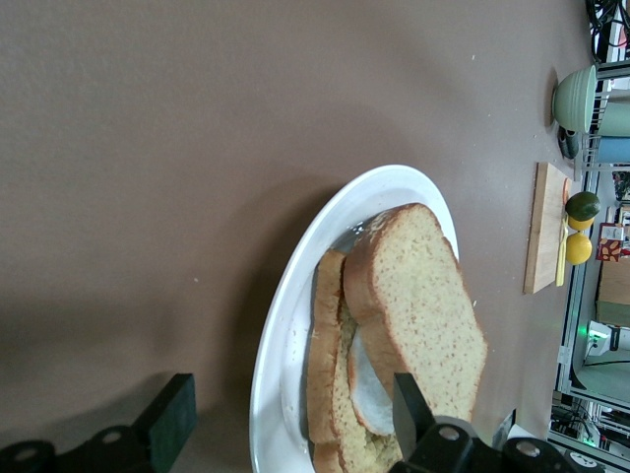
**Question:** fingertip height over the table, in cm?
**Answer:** 3.8 cm.

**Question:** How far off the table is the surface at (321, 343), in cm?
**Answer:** 1.5 cm.

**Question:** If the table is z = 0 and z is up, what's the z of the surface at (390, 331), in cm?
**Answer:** 5.4 cm.

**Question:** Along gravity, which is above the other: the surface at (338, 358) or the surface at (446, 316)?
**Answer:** The surface at (446, 316).

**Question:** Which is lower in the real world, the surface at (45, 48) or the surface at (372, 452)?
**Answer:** The surface at (45, 48).

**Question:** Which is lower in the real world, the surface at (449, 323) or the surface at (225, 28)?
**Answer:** The surface at (225, 28).

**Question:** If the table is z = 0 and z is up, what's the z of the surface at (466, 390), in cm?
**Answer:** 7.2 cm.

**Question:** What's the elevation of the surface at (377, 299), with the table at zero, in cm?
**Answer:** 4.9 cm.

